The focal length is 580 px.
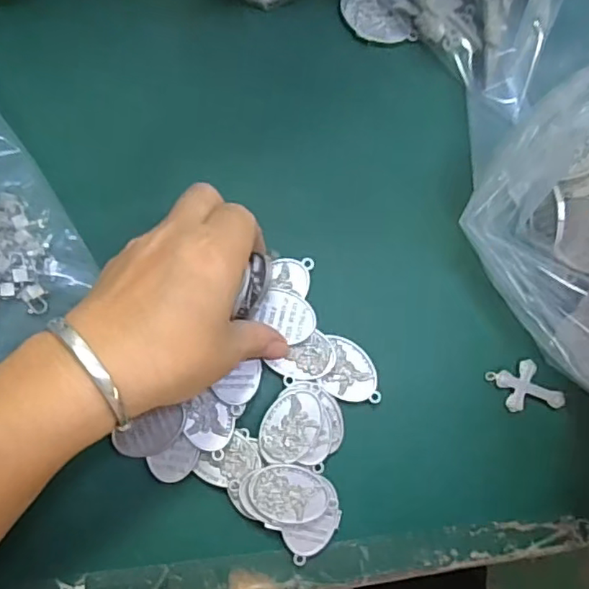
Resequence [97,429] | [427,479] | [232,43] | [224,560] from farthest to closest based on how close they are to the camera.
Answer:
[232,43] → [427,479] → [224,560] → [97,429]

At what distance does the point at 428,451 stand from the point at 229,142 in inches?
8.17

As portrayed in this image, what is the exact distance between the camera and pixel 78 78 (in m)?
0.33

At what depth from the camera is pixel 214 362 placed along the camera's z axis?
0.24 meters

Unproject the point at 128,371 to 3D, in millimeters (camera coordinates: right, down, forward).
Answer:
(-64, 30, 215)

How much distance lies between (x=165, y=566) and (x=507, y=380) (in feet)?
0.70

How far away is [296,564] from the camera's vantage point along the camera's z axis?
289 mm

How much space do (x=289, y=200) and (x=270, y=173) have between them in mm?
19

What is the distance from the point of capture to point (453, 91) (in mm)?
361

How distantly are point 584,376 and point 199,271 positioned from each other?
21.4 cm

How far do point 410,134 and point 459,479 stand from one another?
19.5 centimetres

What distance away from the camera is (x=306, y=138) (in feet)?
1.15

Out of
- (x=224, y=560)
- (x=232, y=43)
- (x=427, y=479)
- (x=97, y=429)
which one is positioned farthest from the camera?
(x=232, y=43)

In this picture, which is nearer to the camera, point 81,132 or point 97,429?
point 97,429

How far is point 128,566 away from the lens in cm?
27.8

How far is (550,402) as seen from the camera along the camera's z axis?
0.33 metres

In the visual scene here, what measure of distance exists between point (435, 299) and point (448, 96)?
11.6cm

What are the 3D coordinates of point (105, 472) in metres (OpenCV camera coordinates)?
(-0.099, 0.093, 0.283)

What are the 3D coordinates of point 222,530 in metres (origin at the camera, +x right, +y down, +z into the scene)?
(-0.038, 0.125, 0.288)

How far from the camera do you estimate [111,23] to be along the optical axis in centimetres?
34.1

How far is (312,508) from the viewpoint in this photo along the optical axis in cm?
28.7

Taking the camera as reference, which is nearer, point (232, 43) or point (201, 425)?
point (201, 425)

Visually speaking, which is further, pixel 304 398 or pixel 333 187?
pixel 333 187
